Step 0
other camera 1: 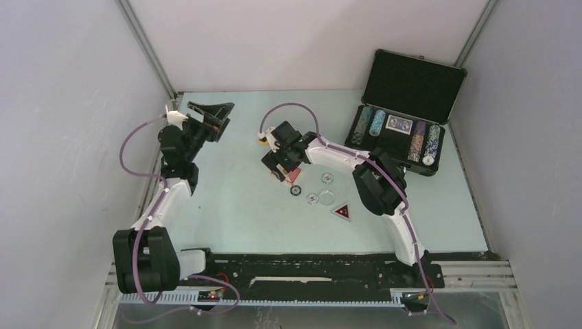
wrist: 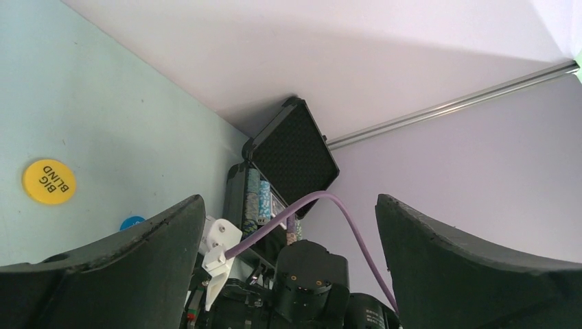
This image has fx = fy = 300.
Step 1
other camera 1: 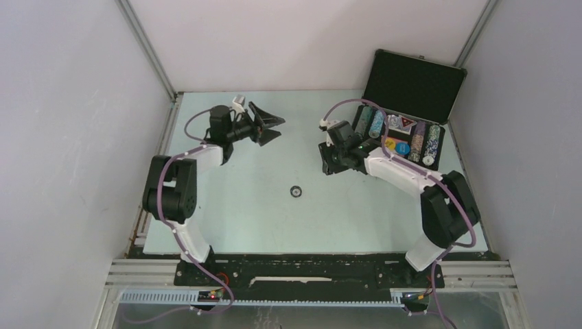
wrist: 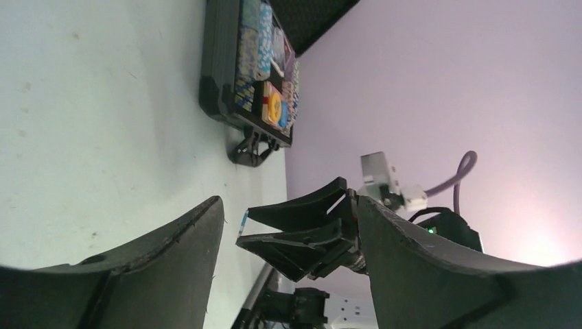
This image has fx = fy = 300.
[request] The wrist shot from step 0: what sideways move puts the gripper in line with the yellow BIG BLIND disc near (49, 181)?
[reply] 25.8 cm left
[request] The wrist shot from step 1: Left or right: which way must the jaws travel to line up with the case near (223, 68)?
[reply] left
